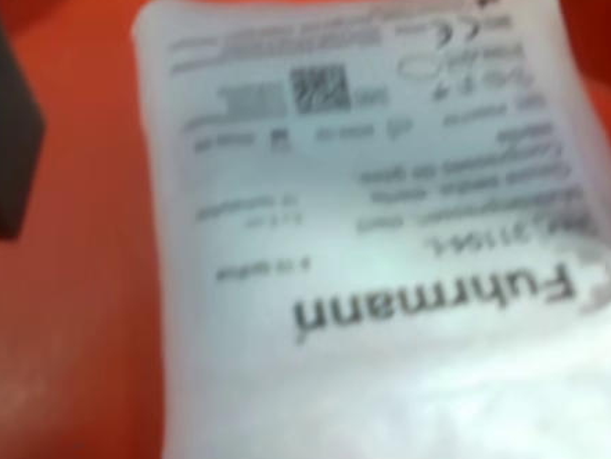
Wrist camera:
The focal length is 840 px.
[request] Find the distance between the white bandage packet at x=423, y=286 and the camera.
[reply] 4.2 in
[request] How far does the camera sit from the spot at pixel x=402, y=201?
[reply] 4.5 in
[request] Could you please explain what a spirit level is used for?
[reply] A spirit level is used to check whether a surface is perfectly horizontal or vertical.
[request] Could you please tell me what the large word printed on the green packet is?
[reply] The packet is white; it reads "Fuhrmann".
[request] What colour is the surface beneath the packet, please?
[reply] The surface is a reddish orange.
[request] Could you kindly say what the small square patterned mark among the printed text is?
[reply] It looks like a square, QR-style barcode.
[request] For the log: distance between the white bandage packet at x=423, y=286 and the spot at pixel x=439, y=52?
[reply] 1.7 in
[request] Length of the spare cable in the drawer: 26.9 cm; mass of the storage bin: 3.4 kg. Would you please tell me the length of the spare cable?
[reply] 26.9 cm
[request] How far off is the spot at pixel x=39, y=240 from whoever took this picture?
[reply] 5.7 in
